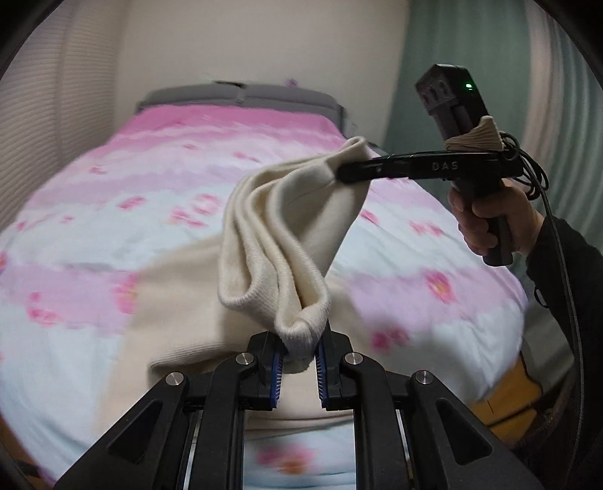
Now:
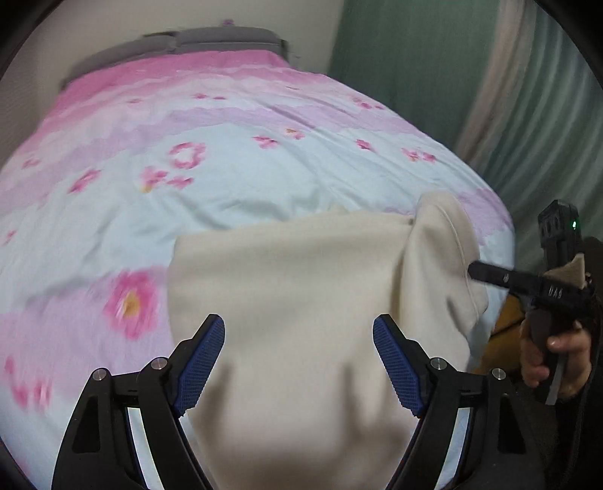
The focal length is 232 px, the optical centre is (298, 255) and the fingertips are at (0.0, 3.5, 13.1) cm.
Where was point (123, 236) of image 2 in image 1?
[145, 250]
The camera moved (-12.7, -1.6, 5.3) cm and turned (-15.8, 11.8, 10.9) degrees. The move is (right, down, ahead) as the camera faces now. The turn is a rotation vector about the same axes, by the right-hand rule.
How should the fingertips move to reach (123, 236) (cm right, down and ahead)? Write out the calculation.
In image 1: (145, 250)
Lens distortion: noticeable, but triangulation still works here
Corrected for the turn = (145, 250) rotated by (15.8, -11.8, -10.9) degrees = (54, 219)
Parallax in x = 54 - 123 = -69 px
Pixels from centre = 54 - 298 = -244 px
Depth = (focal length * move right - pixels from centre * move ahead) / parallax = (232 * (-12.7) - (-244) * 5.3) / (-69) = (-2946.4 - (-1293.2)) / (-69) = -1653.2 / (-69) = 24.0 cm
Right of the camera: about -22.8 cm
Down from the camera: about -2.5 cm
From the fingertips = (right, down, depth) - fingertips = (-22.8, -2.5, 24.0) - (0.0, 3.5, 13.1) = (-22.8, -6.0, 10.9) cm
Is that point where the fingertips would close? no
